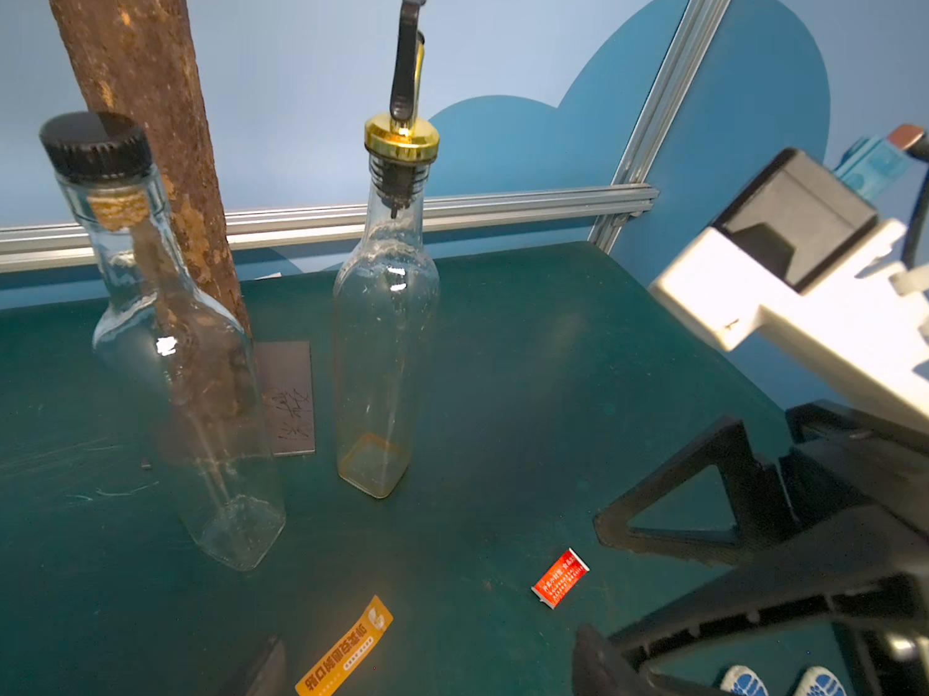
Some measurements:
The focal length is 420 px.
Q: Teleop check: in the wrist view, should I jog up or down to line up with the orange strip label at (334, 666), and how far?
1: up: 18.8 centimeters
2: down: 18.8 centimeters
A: 2
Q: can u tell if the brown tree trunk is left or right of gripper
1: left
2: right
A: 1
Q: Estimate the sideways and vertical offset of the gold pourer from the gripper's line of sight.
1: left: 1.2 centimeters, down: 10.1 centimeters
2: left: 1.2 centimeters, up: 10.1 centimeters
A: 2
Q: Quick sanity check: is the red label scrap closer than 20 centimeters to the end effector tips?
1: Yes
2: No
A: 2
